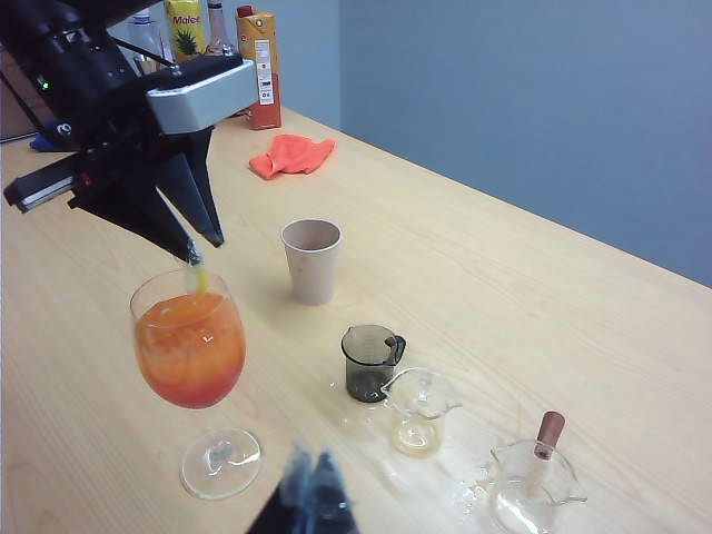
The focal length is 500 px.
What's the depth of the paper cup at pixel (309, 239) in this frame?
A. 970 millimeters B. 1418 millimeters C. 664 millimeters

C.

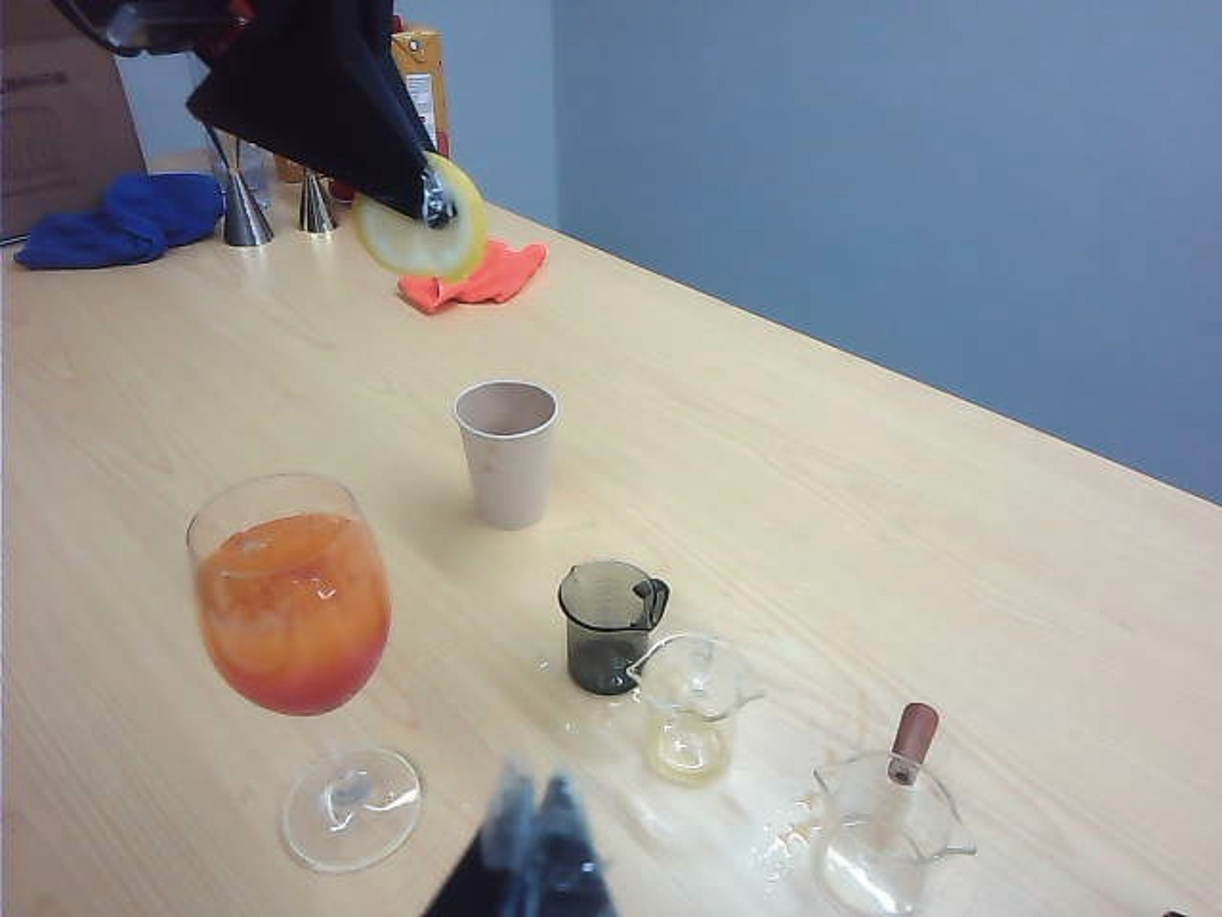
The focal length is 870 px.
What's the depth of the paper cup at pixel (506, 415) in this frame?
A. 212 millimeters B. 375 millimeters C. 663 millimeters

C.

